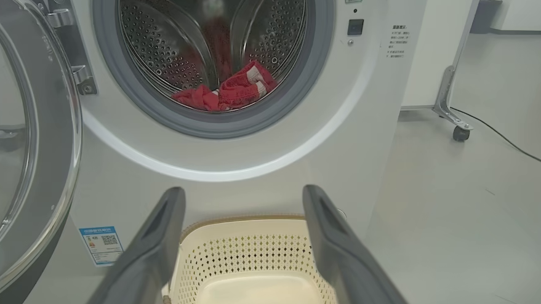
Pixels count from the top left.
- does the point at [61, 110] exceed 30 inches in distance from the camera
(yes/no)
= No
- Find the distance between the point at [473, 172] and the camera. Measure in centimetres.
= 100.0
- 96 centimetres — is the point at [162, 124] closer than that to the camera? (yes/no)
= Yes
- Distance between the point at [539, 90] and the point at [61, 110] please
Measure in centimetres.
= 223.6
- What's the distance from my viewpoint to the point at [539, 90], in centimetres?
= 173.7
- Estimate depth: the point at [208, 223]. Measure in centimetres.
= 53.4
